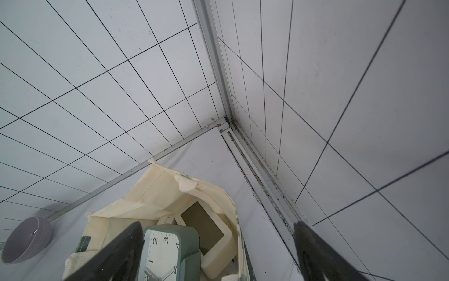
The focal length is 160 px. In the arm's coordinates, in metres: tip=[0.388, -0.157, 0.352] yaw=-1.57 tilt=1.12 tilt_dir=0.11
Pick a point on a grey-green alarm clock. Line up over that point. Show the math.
Grey-green alarm clock: pixel (170, 260)
Where the gripper would land: (239, 246)
Gap right in the picture ~ -0.113 m
Gap up in the picture ~ -0.010 m
Picture right, in the arm's axes = (cos(yaw), sin(yaw)) = (cos(-1.57), sin(-1.57)) = (0.001, -1.000)
Picture up, in the arm's axes = (-sin(yaw), cos(yaw)) = (1.000, 0.001)
Move = gap right * picture right + gap up * picture up = -0.113 * (0.001, -1.000) + (-0.010) * (1.000, 0.001) = (-0.010, 0.113) m
Target = tip + move = (0.388, -0.157) + (-0.010, 0.113) = (0.378, -0.044) m
Length of the move = sqrt((-0.010)**2 + 0.113**2) = 0.113 m
Lined up before moving (within 0.02 m)? 0.113 >= 0.02, so no
